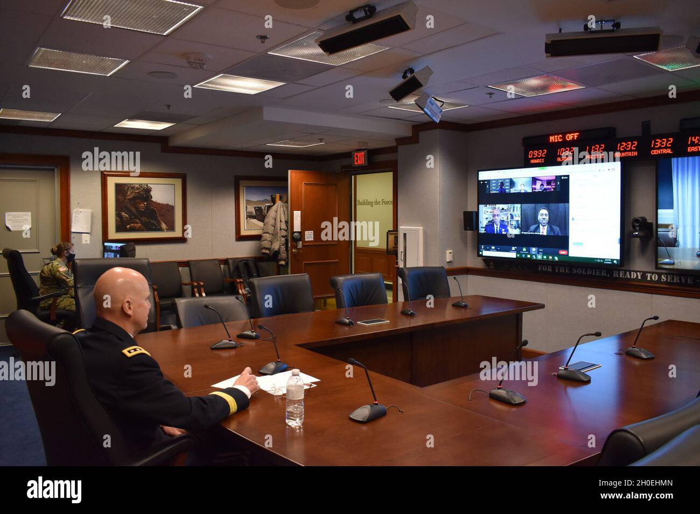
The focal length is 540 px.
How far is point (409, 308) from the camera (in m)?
4.066
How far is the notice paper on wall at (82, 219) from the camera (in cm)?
699.6
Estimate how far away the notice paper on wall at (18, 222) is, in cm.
680.1
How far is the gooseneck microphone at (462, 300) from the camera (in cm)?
443.9
